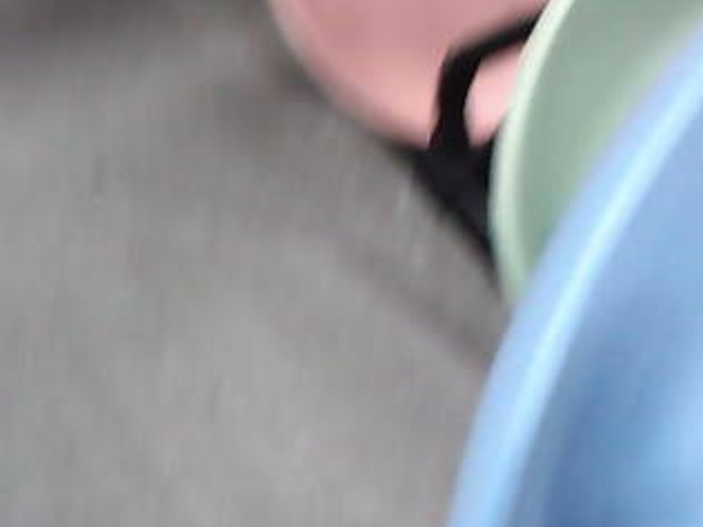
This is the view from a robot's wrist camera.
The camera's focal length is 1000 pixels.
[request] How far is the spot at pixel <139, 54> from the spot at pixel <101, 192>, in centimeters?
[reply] 7.6 centimeters
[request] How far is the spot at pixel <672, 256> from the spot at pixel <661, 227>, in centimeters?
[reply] 0.6 centimeters
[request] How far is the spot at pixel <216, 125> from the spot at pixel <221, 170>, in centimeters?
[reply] 2.4 centimeters
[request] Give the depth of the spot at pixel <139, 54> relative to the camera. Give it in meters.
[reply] 0.473 meters
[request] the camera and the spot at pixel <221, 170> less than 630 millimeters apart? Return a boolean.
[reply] true
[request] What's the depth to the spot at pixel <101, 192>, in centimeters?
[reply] 43.4 centimeters
